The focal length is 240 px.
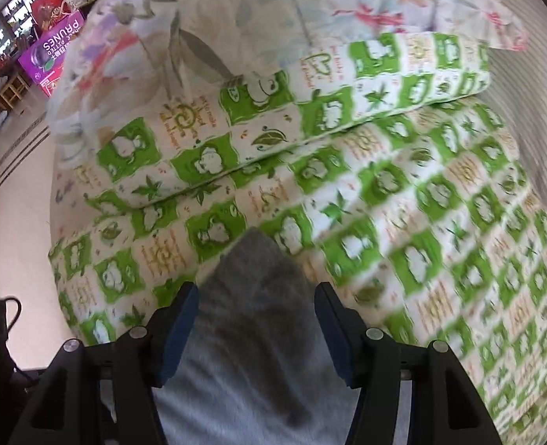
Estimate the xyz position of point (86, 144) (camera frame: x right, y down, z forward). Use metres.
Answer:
(-0.107, -0.046, 0.104)

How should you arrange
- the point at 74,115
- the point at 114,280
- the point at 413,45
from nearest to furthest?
the point at 74,115 → the point at 413,45 → the point at 114,280

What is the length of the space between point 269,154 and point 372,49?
0.111 meters

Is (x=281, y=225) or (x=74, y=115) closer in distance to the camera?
(x=74, y=115)

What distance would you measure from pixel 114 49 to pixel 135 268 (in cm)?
15.7

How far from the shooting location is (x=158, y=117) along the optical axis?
0.123m

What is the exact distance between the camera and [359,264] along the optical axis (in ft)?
0.536

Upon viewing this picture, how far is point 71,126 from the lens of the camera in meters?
0.089

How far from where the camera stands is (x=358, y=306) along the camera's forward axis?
0.157 meters

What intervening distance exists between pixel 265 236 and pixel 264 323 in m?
0.057

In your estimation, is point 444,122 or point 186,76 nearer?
point 186,76

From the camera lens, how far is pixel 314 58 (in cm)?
12.2

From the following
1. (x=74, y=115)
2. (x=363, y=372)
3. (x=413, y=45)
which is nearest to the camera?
(x=363, y=372)

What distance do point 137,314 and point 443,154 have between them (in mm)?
295

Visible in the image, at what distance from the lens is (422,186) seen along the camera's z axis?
6.76 inches

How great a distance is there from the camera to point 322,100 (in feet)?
0.485

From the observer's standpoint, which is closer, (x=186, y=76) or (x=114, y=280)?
(x=186, y=76)

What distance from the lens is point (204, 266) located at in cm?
17.0

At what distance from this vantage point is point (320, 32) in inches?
3.78

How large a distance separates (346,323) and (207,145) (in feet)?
0.434

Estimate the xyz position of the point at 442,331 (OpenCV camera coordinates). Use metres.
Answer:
(0.132, 0.082, 0.138)

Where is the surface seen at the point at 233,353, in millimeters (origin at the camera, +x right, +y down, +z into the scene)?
(-22, 77, 126)

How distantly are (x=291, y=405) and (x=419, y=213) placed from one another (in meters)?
0.164
